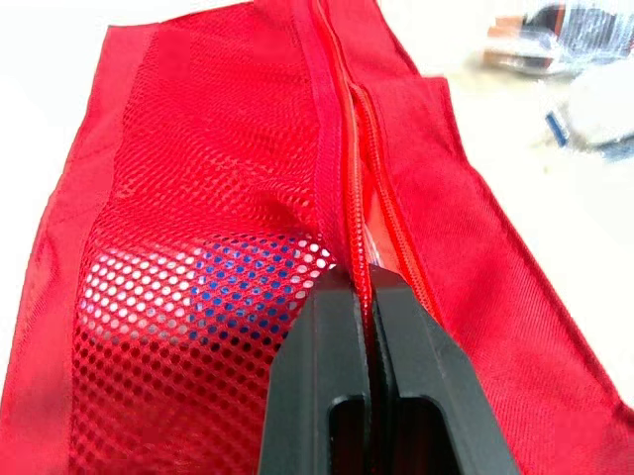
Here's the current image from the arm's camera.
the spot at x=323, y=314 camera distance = 2.7 inches
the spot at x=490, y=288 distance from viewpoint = 4.4 inches
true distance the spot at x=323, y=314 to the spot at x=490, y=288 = 2.6 inches
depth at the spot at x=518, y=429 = 3.7 inches
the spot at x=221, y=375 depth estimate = 3.7 inches
